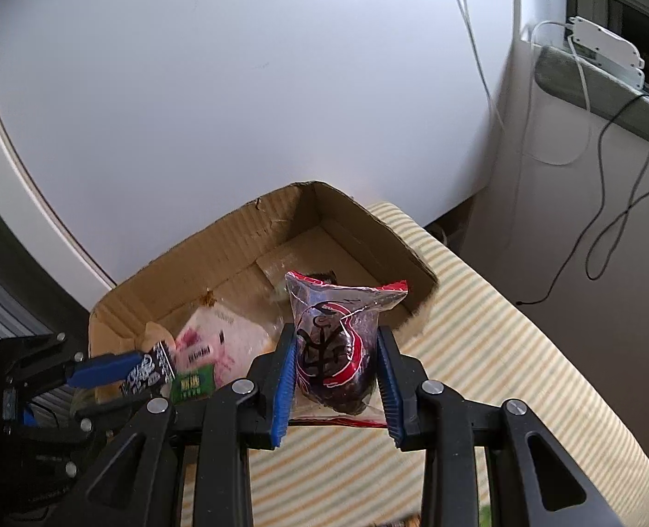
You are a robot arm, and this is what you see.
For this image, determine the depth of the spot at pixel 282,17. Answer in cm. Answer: 15.6 cm.
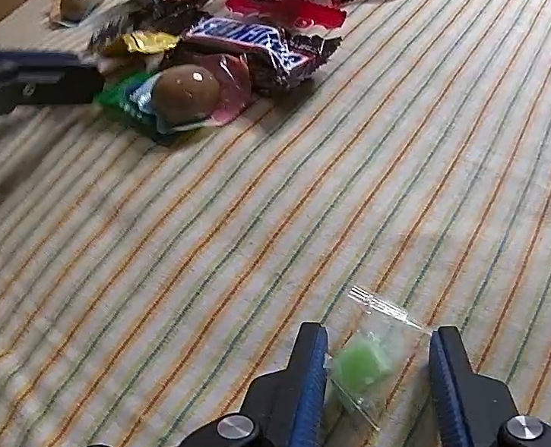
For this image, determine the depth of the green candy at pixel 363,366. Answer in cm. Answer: 11.6 cm.
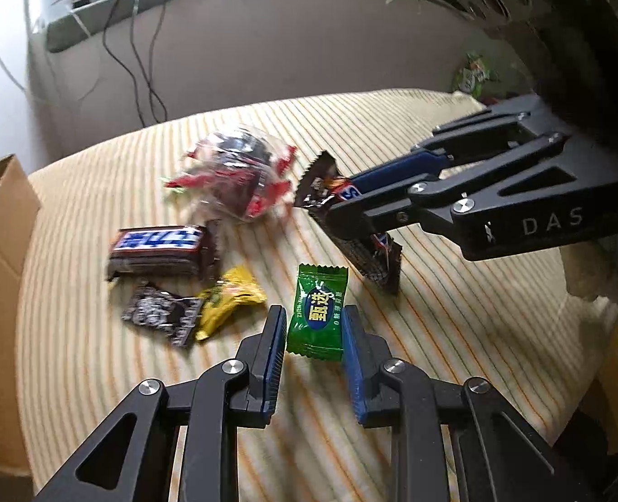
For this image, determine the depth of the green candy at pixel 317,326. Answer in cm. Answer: 11.0 cm.
